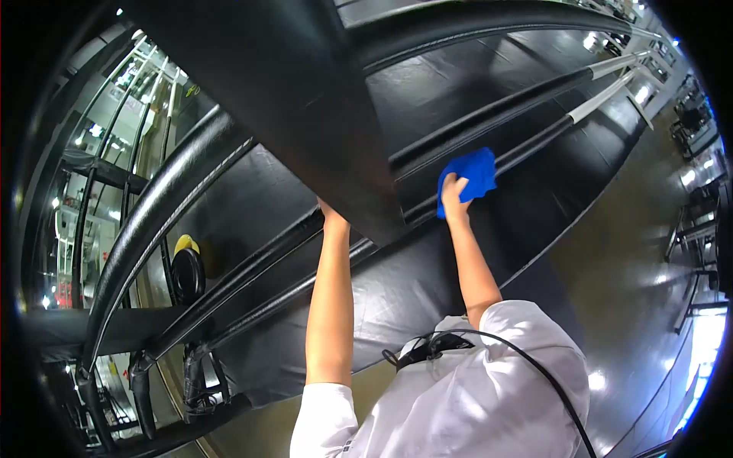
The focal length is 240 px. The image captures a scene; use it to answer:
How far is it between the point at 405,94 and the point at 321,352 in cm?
145.4

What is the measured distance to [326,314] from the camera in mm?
366

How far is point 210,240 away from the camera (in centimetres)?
135.7

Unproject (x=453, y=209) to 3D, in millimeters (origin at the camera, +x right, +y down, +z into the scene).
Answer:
(180, -73, 527)

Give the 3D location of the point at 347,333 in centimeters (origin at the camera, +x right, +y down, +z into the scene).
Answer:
(-4.9, 15.4, 37.2)

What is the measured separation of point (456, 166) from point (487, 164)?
77 mm

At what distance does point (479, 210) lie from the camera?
4.678ft

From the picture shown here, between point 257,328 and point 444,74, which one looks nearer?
point 257,328

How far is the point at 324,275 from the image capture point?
0.383m

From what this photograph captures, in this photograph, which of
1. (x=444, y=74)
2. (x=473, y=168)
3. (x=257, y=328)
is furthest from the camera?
(x=444, y=74)

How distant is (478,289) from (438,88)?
128.0 cm

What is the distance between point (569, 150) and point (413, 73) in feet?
3.867

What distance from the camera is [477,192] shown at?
506mm

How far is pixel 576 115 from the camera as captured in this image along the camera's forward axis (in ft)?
2.133

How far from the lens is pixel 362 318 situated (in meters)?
1.099

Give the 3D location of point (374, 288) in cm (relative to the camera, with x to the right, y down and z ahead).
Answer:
(-0.8, 22.6, 111.8)

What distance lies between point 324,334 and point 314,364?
55 mm

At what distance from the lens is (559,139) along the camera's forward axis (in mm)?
1089

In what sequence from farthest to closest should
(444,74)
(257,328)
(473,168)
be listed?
(444,74) > (257,328) > (473,168)

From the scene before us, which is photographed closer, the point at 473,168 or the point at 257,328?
the point at 473,168

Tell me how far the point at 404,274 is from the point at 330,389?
85.2 cm

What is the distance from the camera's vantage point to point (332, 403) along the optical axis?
0.957 feet
